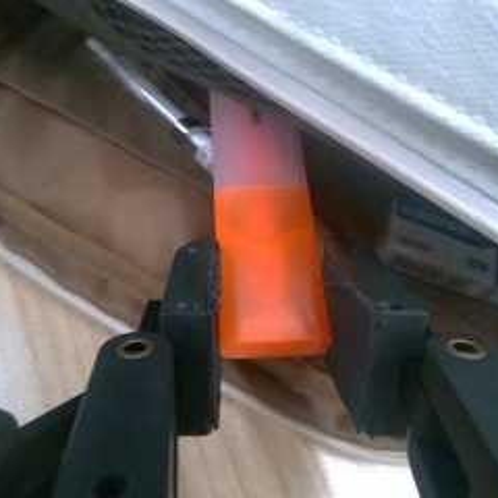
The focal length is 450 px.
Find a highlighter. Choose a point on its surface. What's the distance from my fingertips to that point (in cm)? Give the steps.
Where the fingertips would meet: pixel (267, 274), depth ≈ 11.2 cm
Highlighter: pixel (272, 303), depth ≈ 8.4 cm
Forward = object depth − fingertip depth = 8.4 − 11.2 = -2.8 cm
Right of the fingertips ≈ -0.1 cm
Down from the fingertips ≈ 0.4 cm
Total distance = √(forward² + right² + down²) = √((-2.8)² + (-0.1)² + 0.4²) = 2.8 cm
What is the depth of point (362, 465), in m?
0.124
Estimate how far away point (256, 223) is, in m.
0.092
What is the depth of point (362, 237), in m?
0.145
